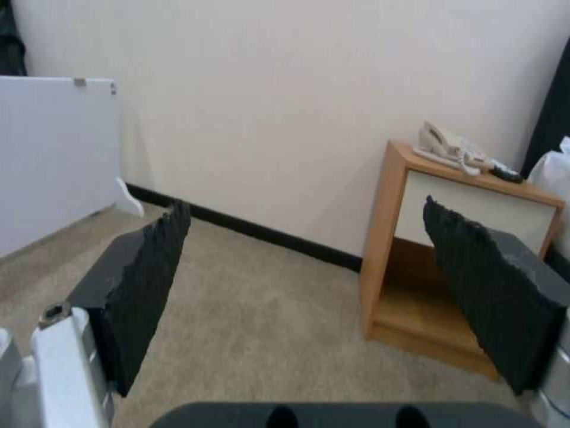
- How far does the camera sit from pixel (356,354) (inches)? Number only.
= 33.1
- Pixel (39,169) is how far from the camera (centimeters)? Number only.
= 91.0
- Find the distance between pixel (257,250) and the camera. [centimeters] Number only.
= 118.0
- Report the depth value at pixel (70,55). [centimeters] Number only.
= 127.1
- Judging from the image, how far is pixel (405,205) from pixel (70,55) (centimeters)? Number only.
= 146.6
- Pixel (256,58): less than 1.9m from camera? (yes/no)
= yes
